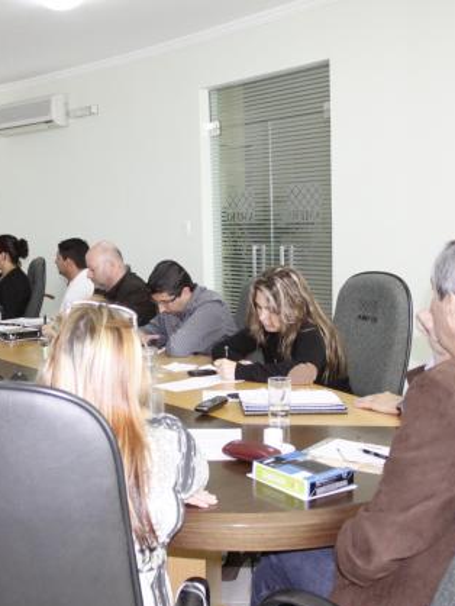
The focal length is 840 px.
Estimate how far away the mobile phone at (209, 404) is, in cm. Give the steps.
Edges: (195, 411), (228, 396)
Physical size across the line of sight ≈ 11.1 cm
Apparent size = √((228 − 195)² + (411 − 396)²) = 36 px
Depth = focal length × physical size ÷ apparent size = 840 × 11.1 ÷ 36 = 259.0 cm
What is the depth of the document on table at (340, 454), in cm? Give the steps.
Edges: (302, 450), (385, 463)
Physical size across the line of sight ≈ 20.2 cm
Apparent size = √((385 − 302)² + (463 − 450)²) = 84 px
Depth = focal length × physical size ÷ apparent size = 840 × 20.2 ÷ 84 = 202.0 cm
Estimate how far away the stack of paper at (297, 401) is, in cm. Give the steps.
Edges: (238, 401), (344, 402)
Physical size across the line of sight ≈ 31.8 cm
Apparent size = √((344 − 238)² + (402 − 401)²) = 106 px
Depth = focal length × physical size ÷ apparent size = 840 × 31.8 ÷ 106 = 252.0 cm
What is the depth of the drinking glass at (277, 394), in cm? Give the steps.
Edges: (278, 376), (278, 418)
Physical size across the line of sight ≈ 11.7 cm
Apparent size = 418 − 376 = 42 px
Depth = focal length × physical size ÷ apparent size = 840 × 11.7 ÷ 42 = 234.0 cm
